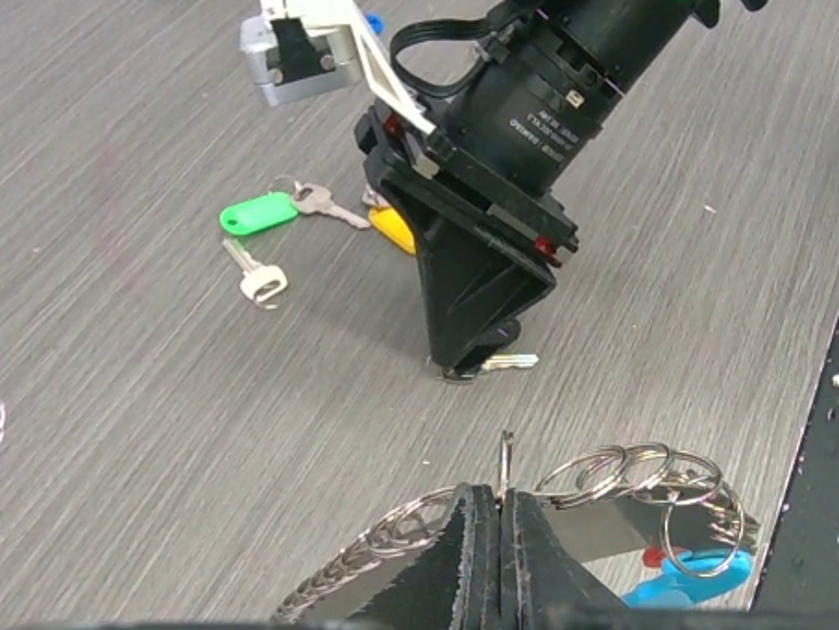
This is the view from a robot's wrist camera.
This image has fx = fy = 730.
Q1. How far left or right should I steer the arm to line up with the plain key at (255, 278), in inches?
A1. 5.5 to the left

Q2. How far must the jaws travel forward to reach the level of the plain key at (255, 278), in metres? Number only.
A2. 0.240

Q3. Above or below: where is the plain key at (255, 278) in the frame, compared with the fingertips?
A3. above

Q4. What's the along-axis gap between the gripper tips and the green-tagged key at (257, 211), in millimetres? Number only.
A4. 284

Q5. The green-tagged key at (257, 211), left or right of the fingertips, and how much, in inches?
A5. 5.7 to the left

